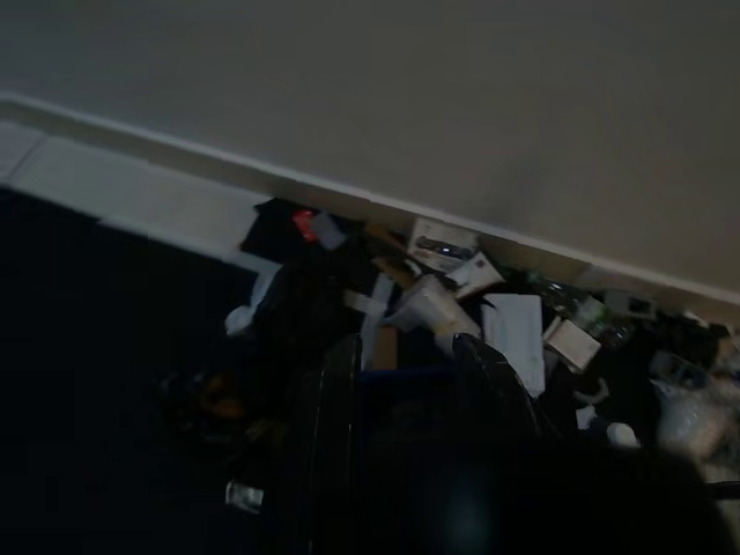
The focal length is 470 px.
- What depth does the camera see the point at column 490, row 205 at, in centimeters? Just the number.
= 73.9
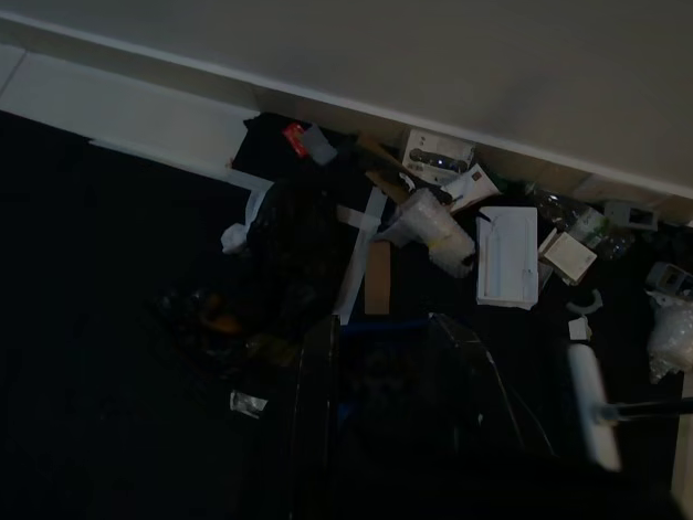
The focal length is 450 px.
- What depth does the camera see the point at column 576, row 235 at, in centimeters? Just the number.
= 72.6
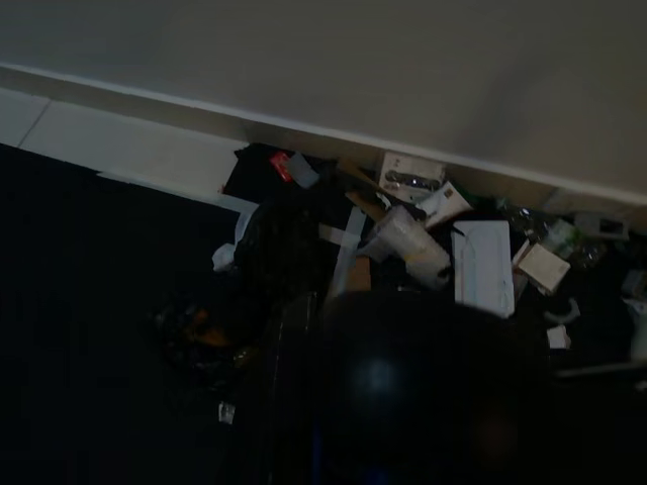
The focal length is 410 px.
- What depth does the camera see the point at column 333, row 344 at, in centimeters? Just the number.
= 8.8
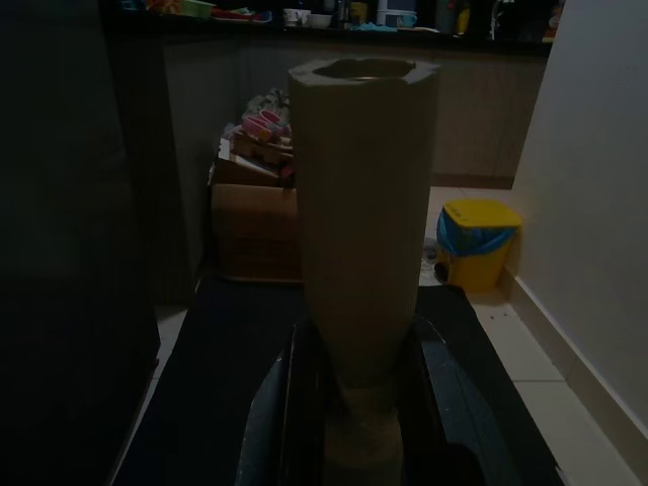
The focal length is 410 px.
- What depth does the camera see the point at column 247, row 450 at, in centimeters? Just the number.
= 6.9
